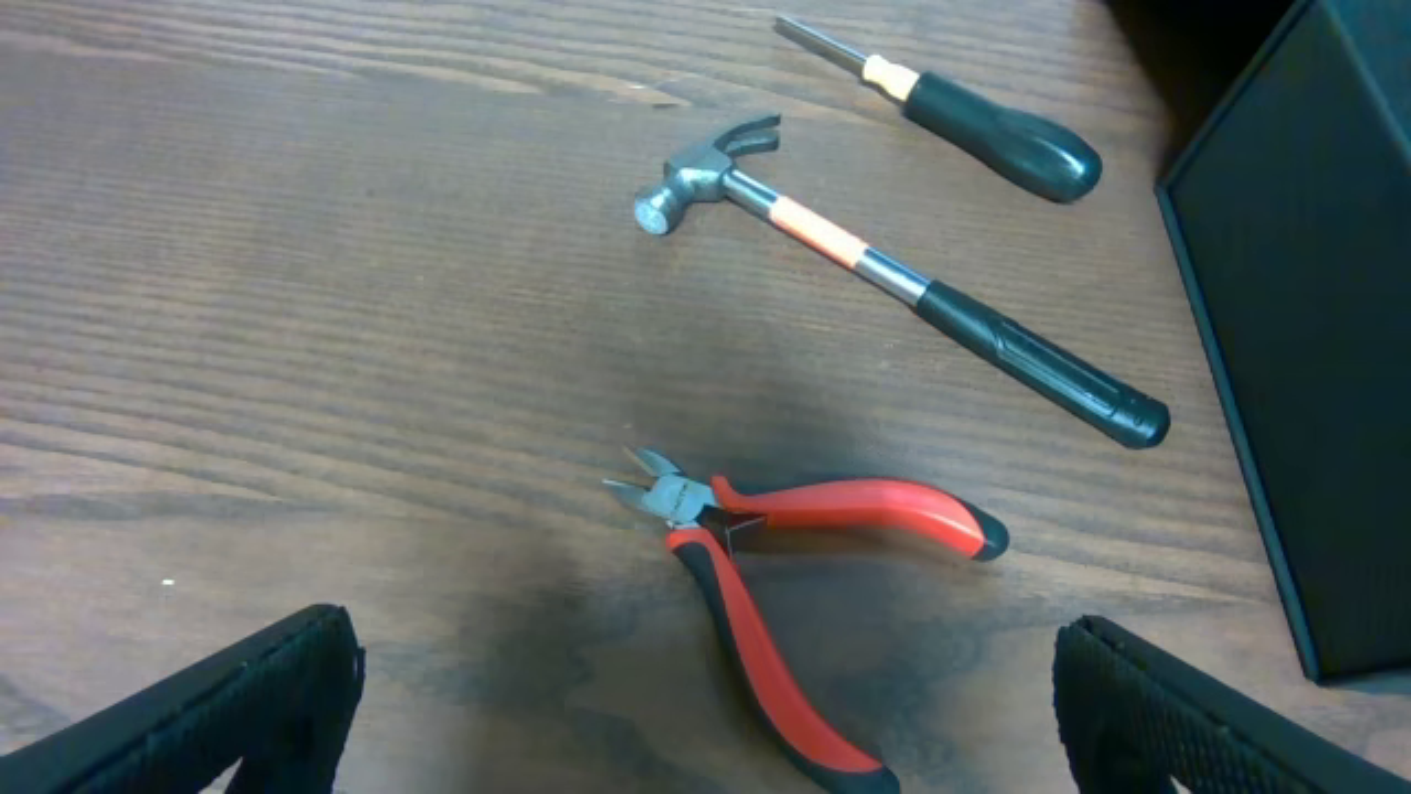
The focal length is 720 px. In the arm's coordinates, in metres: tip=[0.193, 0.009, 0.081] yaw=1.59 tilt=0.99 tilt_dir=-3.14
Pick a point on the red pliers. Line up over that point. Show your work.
Red pliers: pixel (708, 510)
Going straight down, the gripper lands at: (697, 728)
Error right in the picture ≈ 0.002 m
Error up in the picture ≈ 0.052 m
Picture right, in the arm's axes = (cos(yaw), sin(yaw)) = (cos(1.59), sin(1.59)) = (-0.019, 1.000)
Picture up, in the arm's axes = (-sin(yaw), cos(yaw)) = (-1.000, -0.019)
Move = error right × picture right + error up × picture up = 0.002 × (-0.019, 1.000) + 0.052 × (-1.000, -0.019) = (-0.052, 0.001) m
Target = tip + move = (0.193, 0.009) + (-0.052, 0.001) = (0.141, 0.010) m
Distance to move = √((-0.052)² + 0.001²) = 0.052 m
Lined up already (within 0.02 m)? 0.052 ≥ 0.02, so no
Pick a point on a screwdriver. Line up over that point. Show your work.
Screwdriver: pixel (1037, 153)
Going straight down, the gripper lands at: (697, 728)
Error right in the picture ≈ 0.119 m
Error up in the picture ≈ 0.188 m
Picture right, in the arm's axes = (cos(yaw), sin(yaw)) = (cos(1.59), sin(1.59)) = (-0.019, 1.000)
Picture up, in the arm's axes = (-sin(yaw), cos(yaw)) = (-1.000, -0.019)
Move = error right × picture right + error up × picture up = 0.119 × (-0.019, 1.000) + 0.188 × (-1.000, -0.019) = (-0.190, 0.115) m
Target = tip + move = (0.193, 0.009) + (-0.190, 0.115) = (0.003, 0.124) m
Distance to move = √((-0.190)² + 0.115²) = 0.222 m
Lined up already (within 0.02 m)? 0.222 ≥ 0.02, so no
